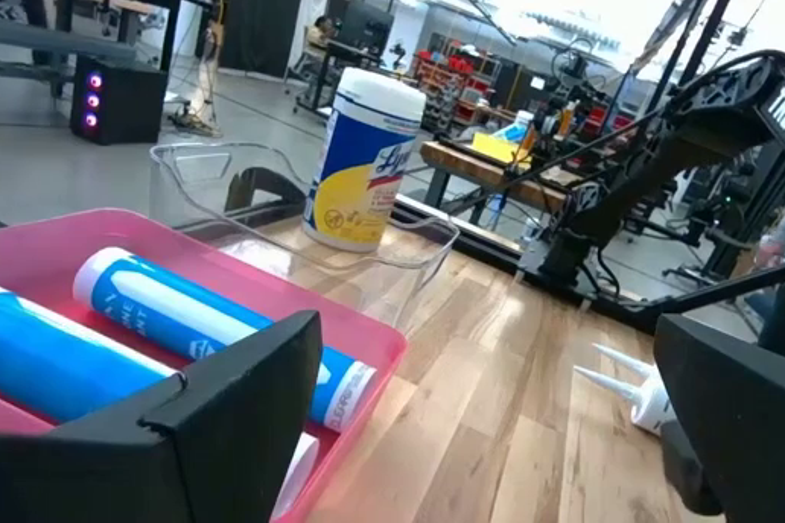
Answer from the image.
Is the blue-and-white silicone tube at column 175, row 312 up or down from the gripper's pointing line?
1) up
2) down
2) down
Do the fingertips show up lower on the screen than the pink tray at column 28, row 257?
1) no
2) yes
2) yes
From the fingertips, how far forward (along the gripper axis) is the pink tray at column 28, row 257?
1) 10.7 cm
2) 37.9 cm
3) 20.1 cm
3) 20.1 cm
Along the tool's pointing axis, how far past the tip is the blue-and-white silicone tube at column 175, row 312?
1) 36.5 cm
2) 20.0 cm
2) 20.0 cm
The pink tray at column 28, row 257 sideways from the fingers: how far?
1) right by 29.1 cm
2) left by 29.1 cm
2) left by 29.1 cm
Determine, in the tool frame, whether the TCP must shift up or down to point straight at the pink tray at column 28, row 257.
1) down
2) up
1) down
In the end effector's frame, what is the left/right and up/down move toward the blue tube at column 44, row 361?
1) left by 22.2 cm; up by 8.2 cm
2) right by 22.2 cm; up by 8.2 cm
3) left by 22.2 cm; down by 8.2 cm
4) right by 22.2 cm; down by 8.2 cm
3) left by 22.2 cm; down by 8.2 cm
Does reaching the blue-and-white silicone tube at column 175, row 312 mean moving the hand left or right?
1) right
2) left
2) left
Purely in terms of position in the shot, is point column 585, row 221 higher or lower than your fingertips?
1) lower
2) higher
2) higher
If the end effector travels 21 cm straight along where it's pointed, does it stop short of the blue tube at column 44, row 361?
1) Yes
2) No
2) No
